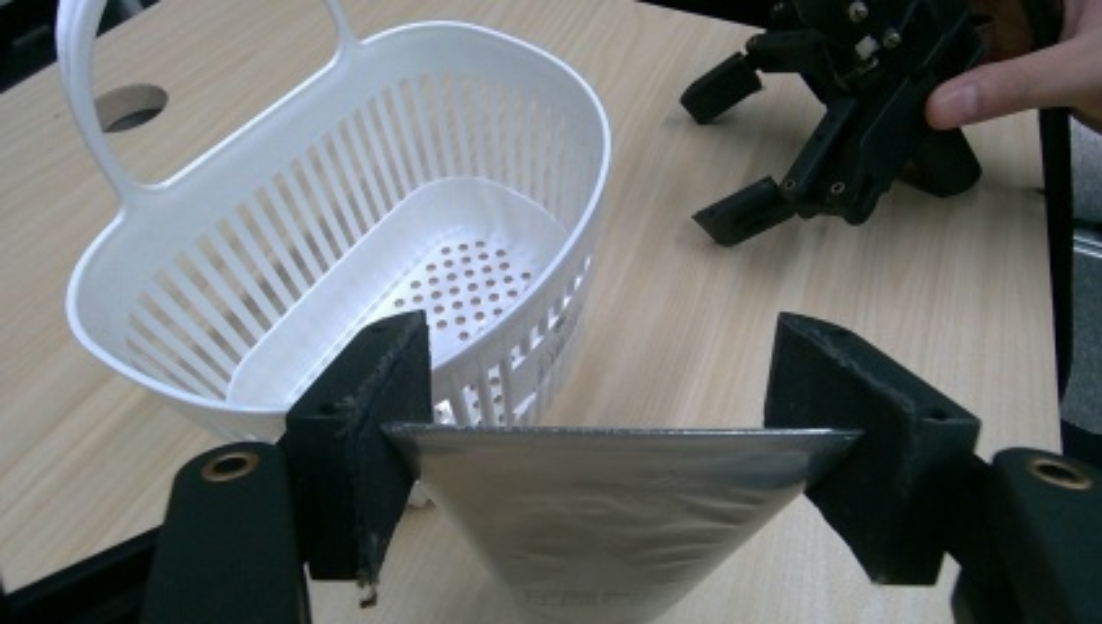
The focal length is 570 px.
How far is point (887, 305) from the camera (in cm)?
25.9
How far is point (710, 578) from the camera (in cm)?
19.4
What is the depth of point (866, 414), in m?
0.075
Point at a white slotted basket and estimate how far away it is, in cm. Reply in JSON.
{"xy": [396, 198], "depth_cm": 24.8}
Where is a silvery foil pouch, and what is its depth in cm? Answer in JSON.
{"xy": [601, 513], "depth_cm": 7.8}
